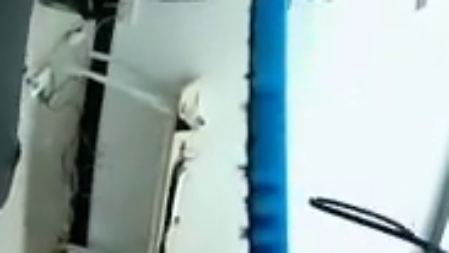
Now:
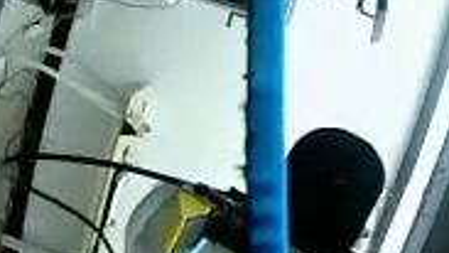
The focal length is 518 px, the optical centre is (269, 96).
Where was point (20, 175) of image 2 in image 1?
[79, 183]
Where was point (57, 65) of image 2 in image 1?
[104, 69]
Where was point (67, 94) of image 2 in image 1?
[117, 97]
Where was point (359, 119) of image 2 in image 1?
[411, 87]
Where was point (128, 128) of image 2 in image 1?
[183, 124]
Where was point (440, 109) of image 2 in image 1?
out of view
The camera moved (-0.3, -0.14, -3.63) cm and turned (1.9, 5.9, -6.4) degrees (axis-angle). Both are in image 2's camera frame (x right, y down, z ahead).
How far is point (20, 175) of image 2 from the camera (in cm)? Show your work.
Same point in image 1: (79, 183)
Lens distortion: too large to triangulate
Depth ≈ 317.5 cm
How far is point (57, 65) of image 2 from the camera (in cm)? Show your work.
Same point in image 1: (104, 69)
Lens distortion: too large to triangulate
Depth ≈ 312.2 cm
